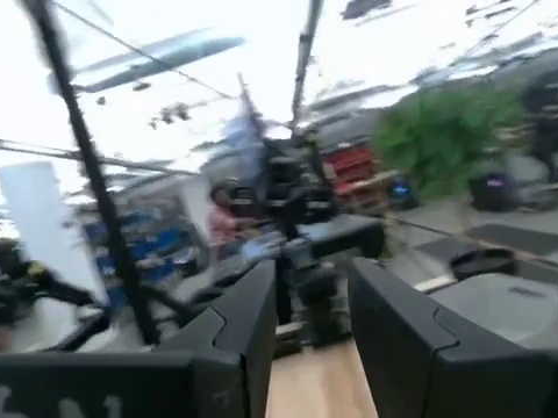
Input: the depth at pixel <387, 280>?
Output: Roughly 3.5 inches.
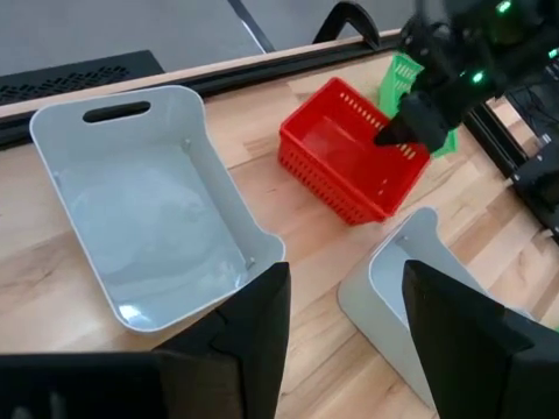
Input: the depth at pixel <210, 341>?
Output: Roughly 2.5 inches.
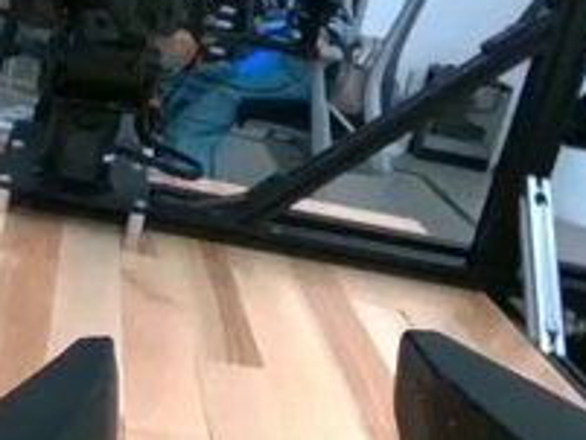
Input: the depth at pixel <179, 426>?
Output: Roughly 19.2 inches.
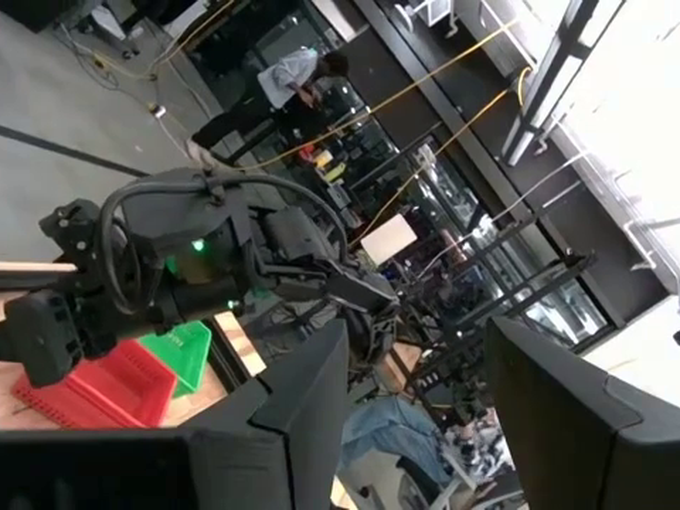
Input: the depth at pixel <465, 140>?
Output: Roughly 168.7 inches.
